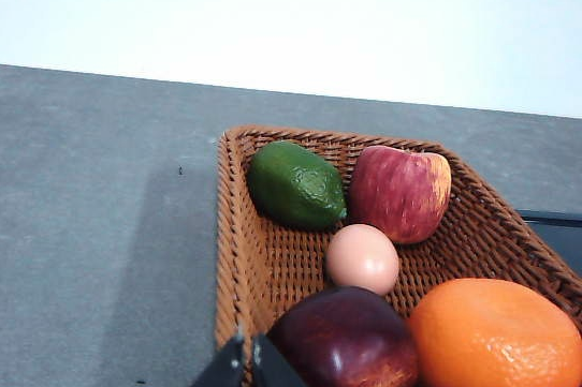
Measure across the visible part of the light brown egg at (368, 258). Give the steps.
True size ≈ 4.4 cm
Edge pixels: (328, 249), (399, 266)
Apparent size = √((399 − 328)² + (266 − 249)²) = 73 px
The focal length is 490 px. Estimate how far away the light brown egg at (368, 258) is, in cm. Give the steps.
Depth = focal length × true size / apparent size = 490 × 4.4 / 73 = 29.5 cm
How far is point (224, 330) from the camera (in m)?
0.202
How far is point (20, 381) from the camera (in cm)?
24.8
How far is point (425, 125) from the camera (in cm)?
65.8
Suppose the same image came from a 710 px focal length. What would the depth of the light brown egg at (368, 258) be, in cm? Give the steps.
Depth = focal length × true size / apparent size = 710 × 4.4 / 73 = 42.8 cm
